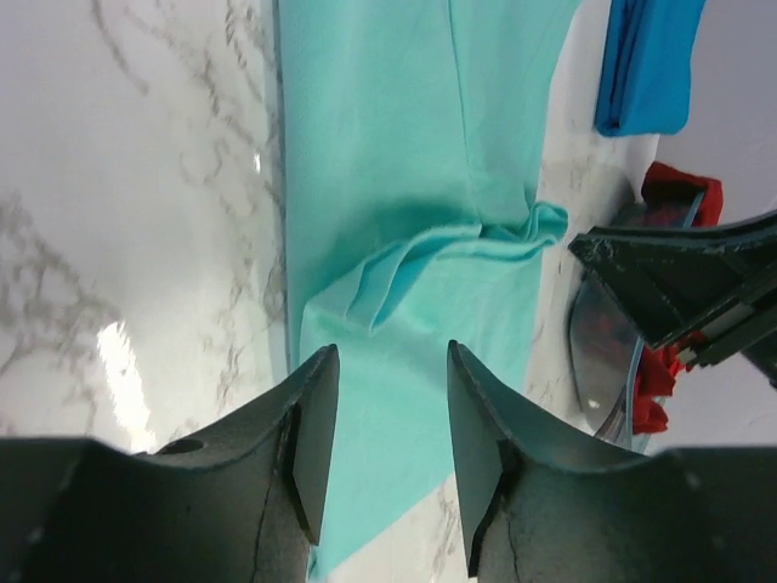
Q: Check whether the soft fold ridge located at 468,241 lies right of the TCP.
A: yes
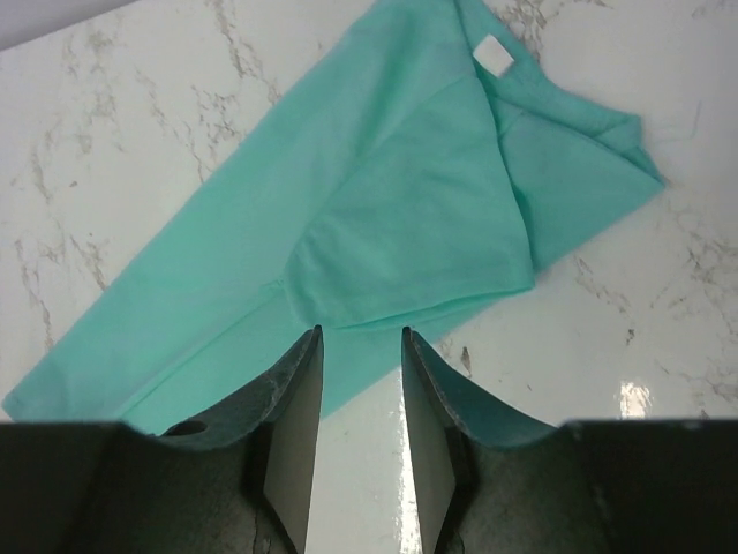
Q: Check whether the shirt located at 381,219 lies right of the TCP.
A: yes
